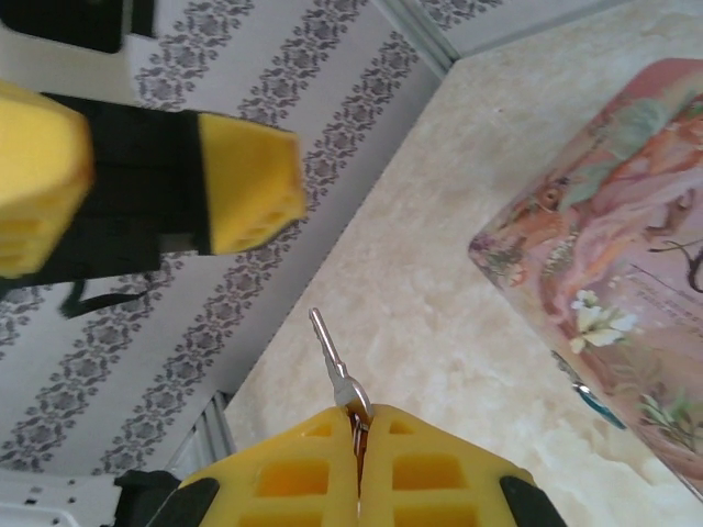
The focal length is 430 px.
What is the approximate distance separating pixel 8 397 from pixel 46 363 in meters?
0.07

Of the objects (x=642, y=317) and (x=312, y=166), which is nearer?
(x=642, y=317)

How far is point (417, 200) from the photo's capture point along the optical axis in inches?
23.15

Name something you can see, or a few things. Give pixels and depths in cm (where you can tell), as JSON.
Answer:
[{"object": "pink illustrated tin", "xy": [615, 276], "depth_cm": 22.4}, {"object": "key", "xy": [332, 360]}]

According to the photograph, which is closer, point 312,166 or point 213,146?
point 213,146

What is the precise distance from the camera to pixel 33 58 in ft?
0.50

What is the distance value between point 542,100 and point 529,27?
20.7cm

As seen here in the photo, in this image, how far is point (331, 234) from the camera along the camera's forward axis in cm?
78.4

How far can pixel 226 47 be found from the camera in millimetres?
654

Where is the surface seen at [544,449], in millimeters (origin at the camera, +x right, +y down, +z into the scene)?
(130, 122, 288)

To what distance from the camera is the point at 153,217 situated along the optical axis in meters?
0.18

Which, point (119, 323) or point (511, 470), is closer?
point (511, 470)

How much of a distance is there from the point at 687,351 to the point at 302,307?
54.2 centimetres

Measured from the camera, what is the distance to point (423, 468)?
0.234 feet

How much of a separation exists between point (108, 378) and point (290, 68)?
1.885 ft

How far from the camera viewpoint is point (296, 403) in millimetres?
546

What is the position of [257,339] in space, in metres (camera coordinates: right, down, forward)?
(-0.167, 0.127, 0.767)

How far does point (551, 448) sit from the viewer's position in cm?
28.5
